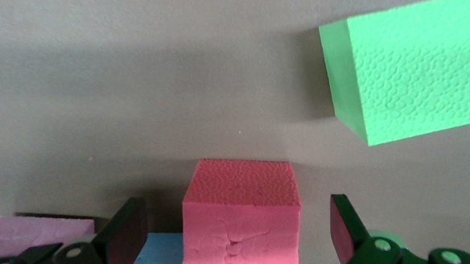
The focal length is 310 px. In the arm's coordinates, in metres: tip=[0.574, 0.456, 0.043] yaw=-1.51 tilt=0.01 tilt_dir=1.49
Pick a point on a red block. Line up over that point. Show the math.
Red block: pixel (239, 219)
Spot straight below the gripper: (238, 200)
Gap right in the image ≈ 0.001 m
Gap up in the image ≈ 0.000 m
Image right, in the arm's axes = (cos(yaw), sin(yaw)) = (cos(-1.51), sin(-1.51)) = (0.061, -0.998)
Image up, in the arm's axes = (-sin(yaw), cos(yaw)) = (0.998, 0.061)
Move = gap right × image right + gap up × image up = 0.001 × (0.061, -0.998) + 0.000 × (0.998, 0.061) = (0.000, -0.001) m
Goal = tip + move = (0.574, 0.456) + (0.000, -0.001) = (0.574, 0.455) m
Length of the move = √(0.000² + (-0.001)²) = 0.001 m
Lined up before moving (within 0.02 m)? 0.001 < 0.02, so yes
